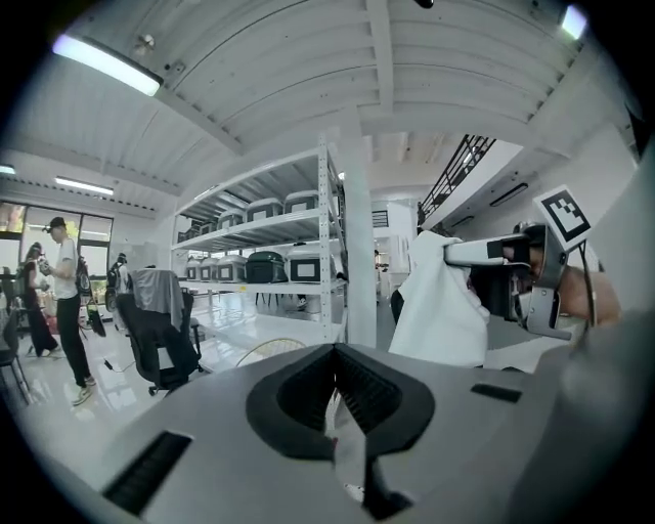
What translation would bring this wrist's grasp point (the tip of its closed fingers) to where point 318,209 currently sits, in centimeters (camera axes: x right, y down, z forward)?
(-6.4, -35.4, 68.8)

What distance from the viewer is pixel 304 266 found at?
0.959m

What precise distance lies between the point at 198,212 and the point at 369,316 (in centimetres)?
212.4

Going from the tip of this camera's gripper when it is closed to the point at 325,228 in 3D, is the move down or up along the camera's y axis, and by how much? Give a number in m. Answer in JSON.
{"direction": "up", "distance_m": 0.244}

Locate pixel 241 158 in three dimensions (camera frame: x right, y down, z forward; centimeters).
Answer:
(-120.0, -146.4, 169.2)

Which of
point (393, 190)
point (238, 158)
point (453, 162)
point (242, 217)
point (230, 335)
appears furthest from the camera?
point (393, 190)

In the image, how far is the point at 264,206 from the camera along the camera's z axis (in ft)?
3.479

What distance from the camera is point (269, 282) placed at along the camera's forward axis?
1074mm

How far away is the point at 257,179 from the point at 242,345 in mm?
1217

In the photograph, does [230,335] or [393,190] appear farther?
[393,190]

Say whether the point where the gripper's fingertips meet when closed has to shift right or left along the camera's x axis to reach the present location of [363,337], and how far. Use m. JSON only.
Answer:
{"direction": "right", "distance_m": 0.269}

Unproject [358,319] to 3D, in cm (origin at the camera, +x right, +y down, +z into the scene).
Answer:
(23.1, 42.9, 117.2)

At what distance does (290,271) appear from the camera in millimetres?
985

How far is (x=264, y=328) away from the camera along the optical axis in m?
1.216

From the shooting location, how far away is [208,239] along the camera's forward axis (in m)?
1.122

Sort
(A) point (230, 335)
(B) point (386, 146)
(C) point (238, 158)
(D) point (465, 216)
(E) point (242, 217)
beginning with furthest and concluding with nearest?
(B) point (386, 146) > (D) point (465, 216) > (C) point (238, 158) > (E) point (242, 217) > (A) point (230, 335)

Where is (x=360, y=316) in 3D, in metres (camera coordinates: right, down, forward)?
(0.246, 0.403, 1.170)

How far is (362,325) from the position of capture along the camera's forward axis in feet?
3.829

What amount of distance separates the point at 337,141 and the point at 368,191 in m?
0.743

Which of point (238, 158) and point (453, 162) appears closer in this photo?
point (238, 158)

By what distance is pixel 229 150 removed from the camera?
4.892ft

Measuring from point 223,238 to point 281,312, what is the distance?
7.395 feet

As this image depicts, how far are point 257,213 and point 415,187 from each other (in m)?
6.698

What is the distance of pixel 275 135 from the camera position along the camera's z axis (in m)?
1.533

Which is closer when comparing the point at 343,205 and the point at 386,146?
the point at 343,205

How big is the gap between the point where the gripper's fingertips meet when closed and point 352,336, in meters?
1.200

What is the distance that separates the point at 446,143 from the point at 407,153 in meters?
1.519
